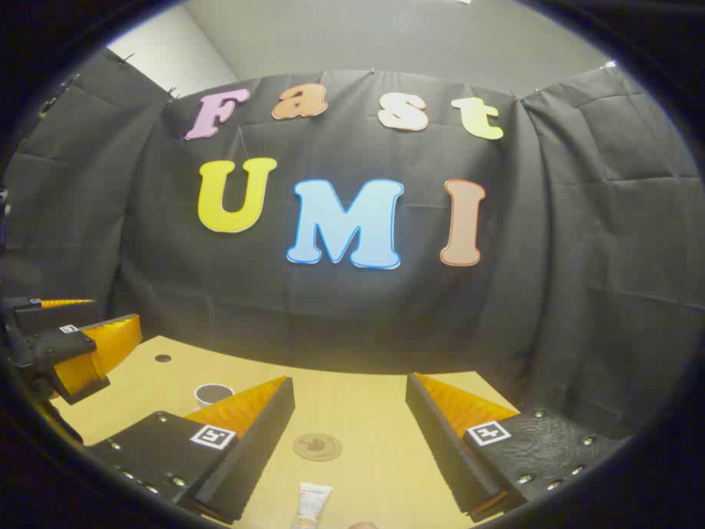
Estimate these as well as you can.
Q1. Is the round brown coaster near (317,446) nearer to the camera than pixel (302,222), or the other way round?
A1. the round brown coaster near (317,446)

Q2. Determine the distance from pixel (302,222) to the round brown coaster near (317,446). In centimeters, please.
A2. about 70 cm

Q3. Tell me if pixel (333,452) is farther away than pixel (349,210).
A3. no

